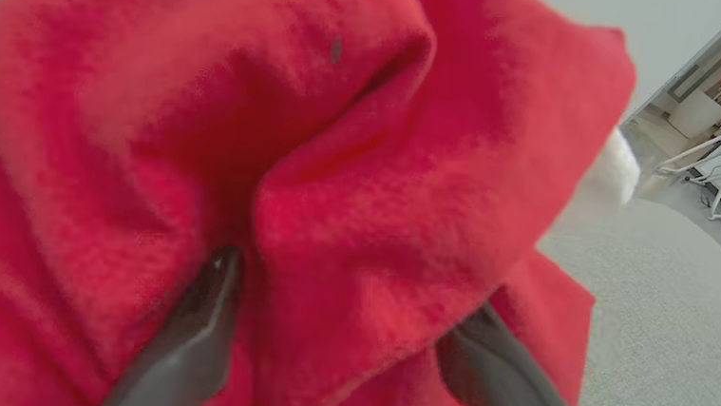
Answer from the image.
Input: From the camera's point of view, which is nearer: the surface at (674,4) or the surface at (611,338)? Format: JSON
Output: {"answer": "surface at (611,338)"}
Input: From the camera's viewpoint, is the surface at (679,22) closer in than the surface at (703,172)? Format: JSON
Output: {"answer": true}
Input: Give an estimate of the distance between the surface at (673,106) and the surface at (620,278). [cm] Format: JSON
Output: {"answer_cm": 487.8}
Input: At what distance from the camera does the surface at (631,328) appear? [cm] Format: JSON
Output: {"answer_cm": 35.7}
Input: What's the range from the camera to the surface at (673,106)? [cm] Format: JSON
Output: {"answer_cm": 444.9}
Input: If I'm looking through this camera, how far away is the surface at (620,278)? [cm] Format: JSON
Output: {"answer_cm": 42.3}
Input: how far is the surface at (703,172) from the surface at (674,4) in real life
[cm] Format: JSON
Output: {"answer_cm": 302.0}
